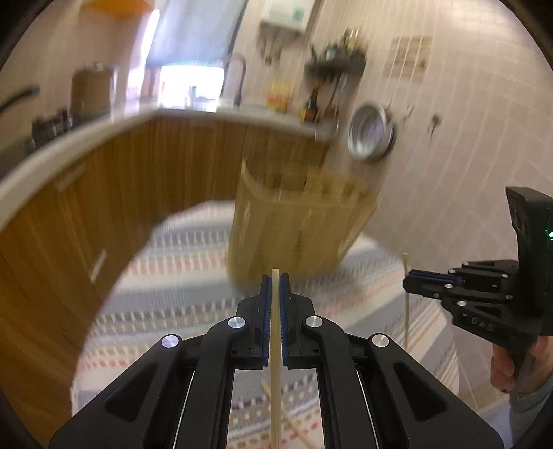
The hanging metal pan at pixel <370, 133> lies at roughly eight hundred fifty-six millimetres from the camera.
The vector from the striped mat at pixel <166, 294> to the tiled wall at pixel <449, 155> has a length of seven hundred eighty millimetres.
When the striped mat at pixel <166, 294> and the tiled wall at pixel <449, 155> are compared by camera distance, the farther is the tiled wall.
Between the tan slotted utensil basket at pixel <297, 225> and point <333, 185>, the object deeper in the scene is point <333, 185>.
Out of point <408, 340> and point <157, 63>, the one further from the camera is point <157, 63>.
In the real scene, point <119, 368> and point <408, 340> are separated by four hundred one millimetres, point to point.
